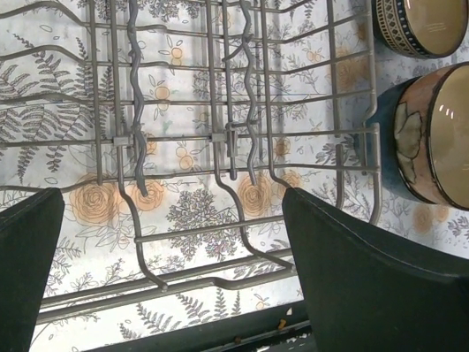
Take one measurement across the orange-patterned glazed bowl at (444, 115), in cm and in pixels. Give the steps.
Physical span ~ 12.7 cm
Opposite edges: (429, 73), (464, 210)
Span in the image = sqrt((464 - 429)**2 + (210 - 73)**2) = 141 px
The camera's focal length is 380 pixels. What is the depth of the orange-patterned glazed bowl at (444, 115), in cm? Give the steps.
Distance = focal length * physical span / span in the image = 380 * 12.7 / 141 = 34.2 cm
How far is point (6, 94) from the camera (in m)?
0.26
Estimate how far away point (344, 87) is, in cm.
40.5
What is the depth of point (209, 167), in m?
0.33
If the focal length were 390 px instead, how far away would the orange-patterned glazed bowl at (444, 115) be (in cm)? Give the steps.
Distance = focal length * physical span / span in the image = 390 * 12.7 / 141 = 35.1 cm
